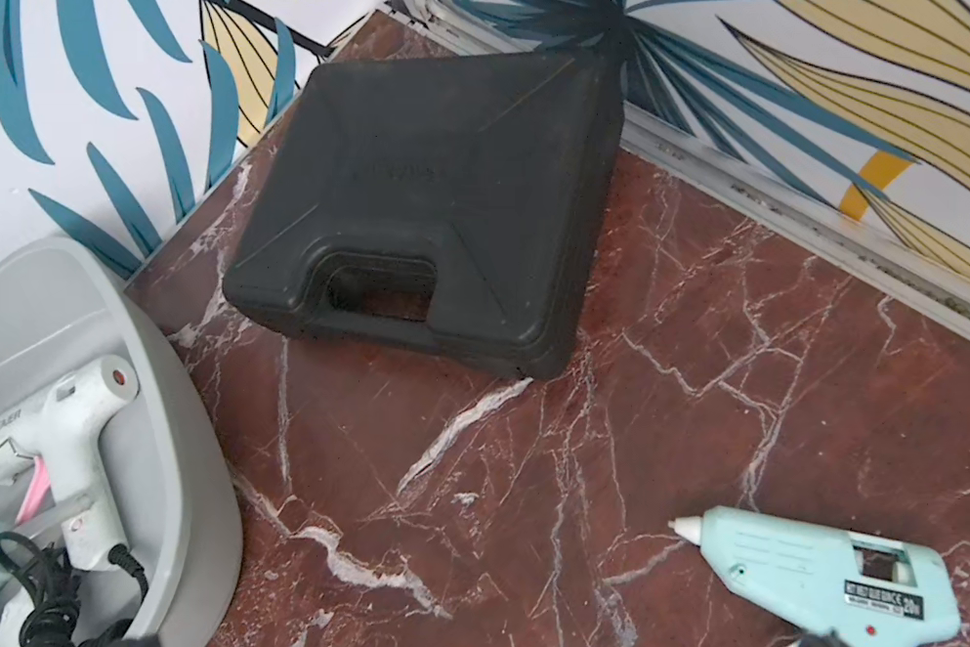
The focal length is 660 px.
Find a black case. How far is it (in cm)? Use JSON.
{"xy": [420, 234], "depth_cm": 38.9}
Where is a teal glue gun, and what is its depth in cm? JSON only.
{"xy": [863, 587], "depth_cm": 27.7}
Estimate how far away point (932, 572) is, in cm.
27.1
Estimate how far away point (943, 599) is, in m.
0.27
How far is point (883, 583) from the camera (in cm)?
27.5
